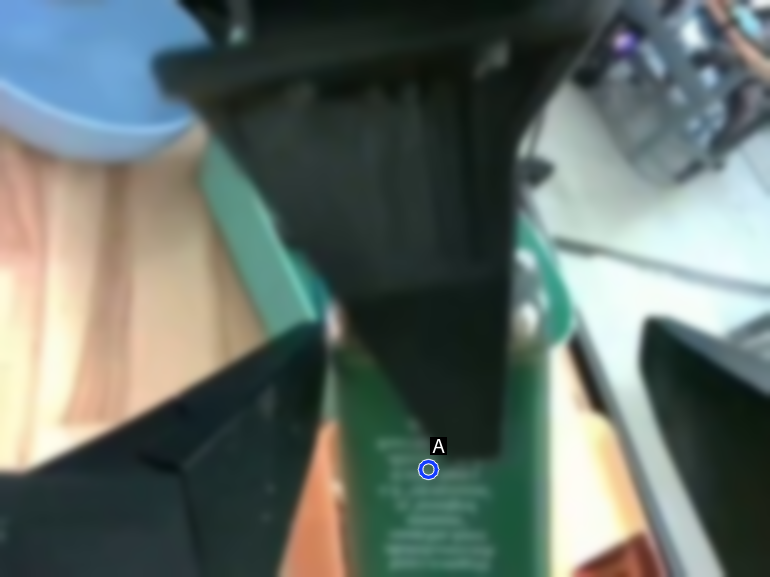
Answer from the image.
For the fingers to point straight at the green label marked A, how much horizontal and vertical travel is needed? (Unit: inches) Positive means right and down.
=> [-0.5, 0.9]
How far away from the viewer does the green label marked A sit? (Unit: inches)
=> 4.4
